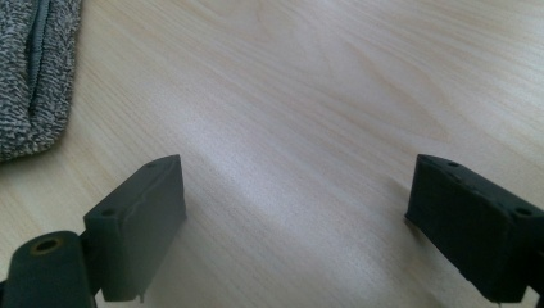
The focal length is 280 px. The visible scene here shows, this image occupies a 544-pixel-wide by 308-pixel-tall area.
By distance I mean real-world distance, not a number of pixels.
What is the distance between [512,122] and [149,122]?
157 millimetres

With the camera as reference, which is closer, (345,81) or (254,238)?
(254,238)

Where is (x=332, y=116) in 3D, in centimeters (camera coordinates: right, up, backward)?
(2.7, 1.6, -12.2)

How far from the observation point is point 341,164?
0.11 m

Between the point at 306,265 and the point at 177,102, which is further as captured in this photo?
the point at 177,102

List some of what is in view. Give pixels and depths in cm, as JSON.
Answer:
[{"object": "grey pouch", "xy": [31, 77], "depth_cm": 11.5}]

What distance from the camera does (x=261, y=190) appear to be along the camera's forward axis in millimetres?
106

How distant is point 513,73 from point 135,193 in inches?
6.67

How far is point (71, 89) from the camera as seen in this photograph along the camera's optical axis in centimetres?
12.9

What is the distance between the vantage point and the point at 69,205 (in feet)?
0.34

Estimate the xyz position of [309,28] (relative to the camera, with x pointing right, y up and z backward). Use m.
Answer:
(0.020, 0.067, -0.149)

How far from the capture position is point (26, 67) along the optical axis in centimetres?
11.4

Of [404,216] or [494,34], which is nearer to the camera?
[404,216]

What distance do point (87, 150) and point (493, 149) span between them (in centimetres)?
16.7

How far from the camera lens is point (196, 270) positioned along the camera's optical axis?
0.09 metres

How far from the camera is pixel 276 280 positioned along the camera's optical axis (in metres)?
0.09

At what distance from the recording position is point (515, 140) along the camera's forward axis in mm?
116

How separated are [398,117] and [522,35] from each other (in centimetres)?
9.1
